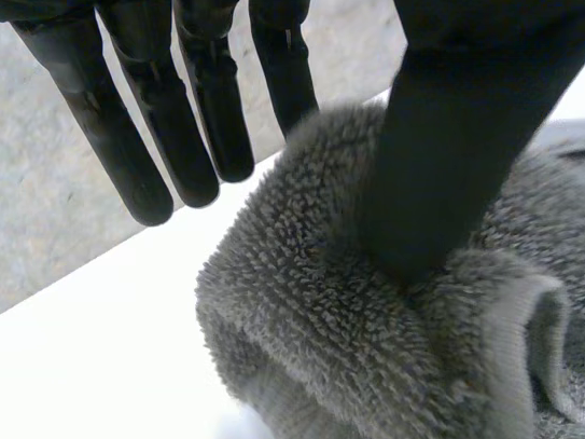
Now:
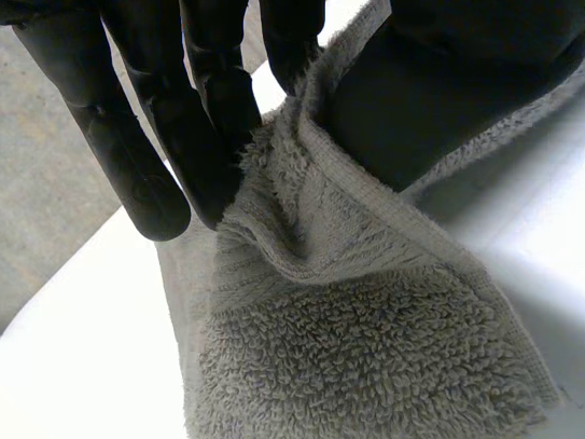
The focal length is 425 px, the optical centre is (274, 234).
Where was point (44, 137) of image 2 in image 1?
out of view
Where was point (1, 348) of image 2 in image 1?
out of view
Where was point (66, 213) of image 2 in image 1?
out of view
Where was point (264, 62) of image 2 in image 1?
hidden
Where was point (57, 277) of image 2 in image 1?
out of view
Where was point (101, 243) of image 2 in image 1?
[10, 325]
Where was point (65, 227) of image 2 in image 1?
out of view
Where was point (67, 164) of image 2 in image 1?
[1, 241]
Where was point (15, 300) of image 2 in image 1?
out of view
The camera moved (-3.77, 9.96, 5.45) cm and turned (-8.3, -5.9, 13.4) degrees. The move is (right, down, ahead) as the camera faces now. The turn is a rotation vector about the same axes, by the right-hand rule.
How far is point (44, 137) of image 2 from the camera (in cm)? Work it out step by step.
Match in image 1: out of view, so can't triangulate
Estimated depth ≈ 55.9 cm
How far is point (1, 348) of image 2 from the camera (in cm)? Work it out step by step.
Match in image 1: out of view, so can't triangulate
Estimated depth ≈ 53.3 cm
